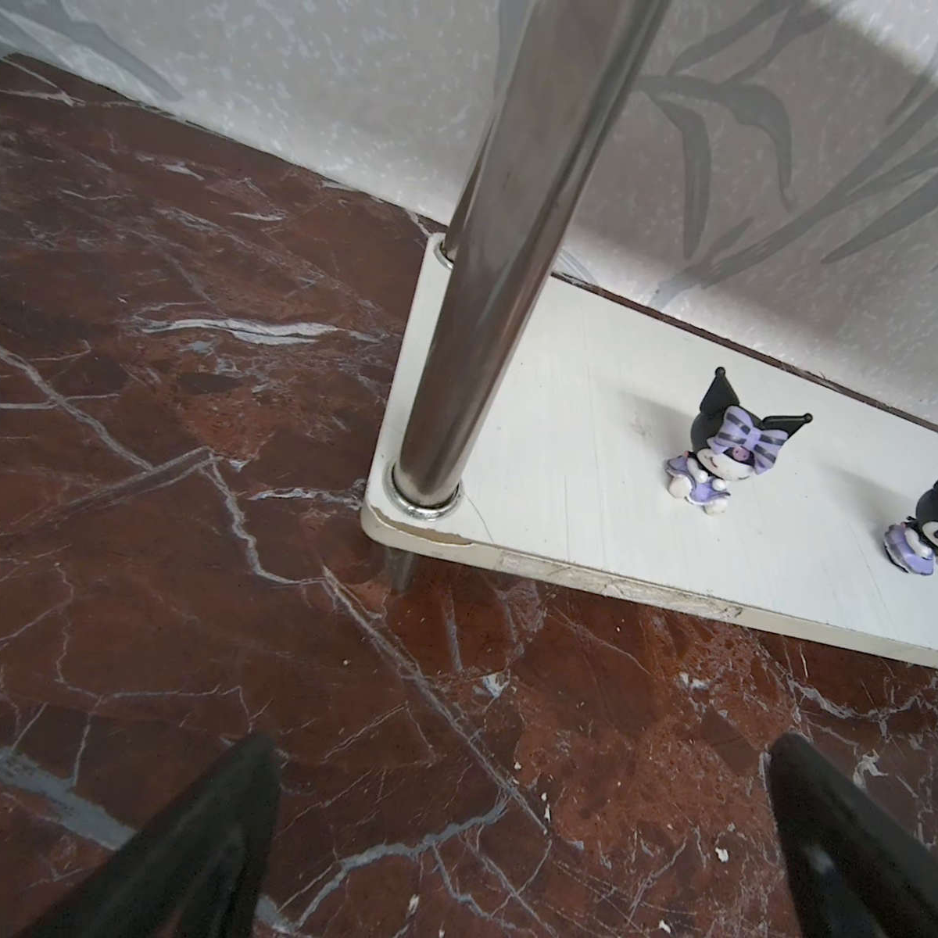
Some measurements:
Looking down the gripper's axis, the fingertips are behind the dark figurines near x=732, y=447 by 5.9 inches.
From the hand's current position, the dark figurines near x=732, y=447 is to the right.
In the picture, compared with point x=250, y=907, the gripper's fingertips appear higher.
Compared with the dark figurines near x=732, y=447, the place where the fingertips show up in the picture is lower.
